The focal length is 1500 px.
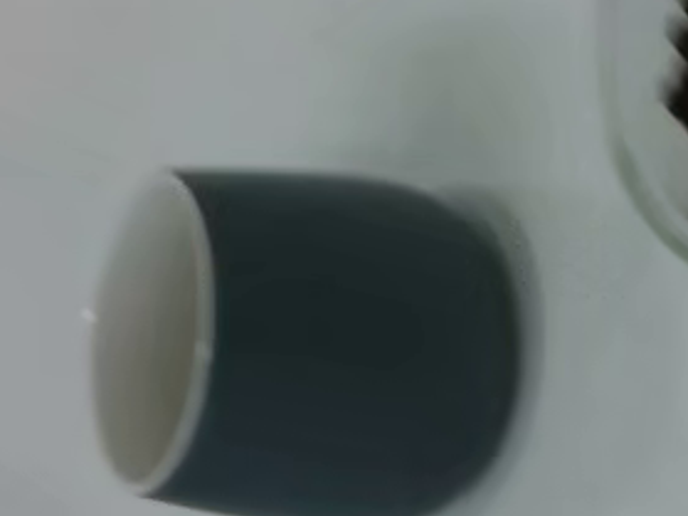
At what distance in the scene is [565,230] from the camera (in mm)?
376

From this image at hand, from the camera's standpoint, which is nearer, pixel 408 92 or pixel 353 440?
pixel 353 440

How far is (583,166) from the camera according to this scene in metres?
0.37

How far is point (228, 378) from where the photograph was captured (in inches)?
13.38

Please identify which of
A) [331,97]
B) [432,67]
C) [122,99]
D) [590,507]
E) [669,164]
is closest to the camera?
[669,164]

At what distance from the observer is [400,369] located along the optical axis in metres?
0.36

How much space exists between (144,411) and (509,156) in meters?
0.12

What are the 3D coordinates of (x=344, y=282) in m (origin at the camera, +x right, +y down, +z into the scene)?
(0.000, 0.006, 0.356)

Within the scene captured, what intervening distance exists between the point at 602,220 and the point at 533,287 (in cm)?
3.1

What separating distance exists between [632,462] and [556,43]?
0.368ft

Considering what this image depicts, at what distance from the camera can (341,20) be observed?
49.4 centimetres

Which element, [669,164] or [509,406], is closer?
[669,164]

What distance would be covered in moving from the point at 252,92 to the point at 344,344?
0.701 feet

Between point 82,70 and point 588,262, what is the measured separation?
0.40m

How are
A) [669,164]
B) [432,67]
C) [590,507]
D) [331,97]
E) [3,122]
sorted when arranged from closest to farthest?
[669,164] → [590,507] → [432,67] → [331,97] → [3,122]

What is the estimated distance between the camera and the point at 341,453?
35.9 cm

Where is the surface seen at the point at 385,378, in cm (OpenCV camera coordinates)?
(1.0, 2.9, 35.9)

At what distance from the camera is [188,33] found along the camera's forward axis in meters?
0.61

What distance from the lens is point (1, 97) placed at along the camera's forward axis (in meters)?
0.83

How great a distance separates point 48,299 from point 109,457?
1.144 feet

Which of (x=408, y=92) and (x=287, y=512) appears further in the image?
(x=408, y=92)

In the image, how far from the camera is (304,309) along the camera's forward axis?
34.9 cm

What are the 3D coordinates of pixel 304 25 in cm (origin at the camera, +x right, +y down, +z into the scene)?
(-1.3, -7.8, 51.7)
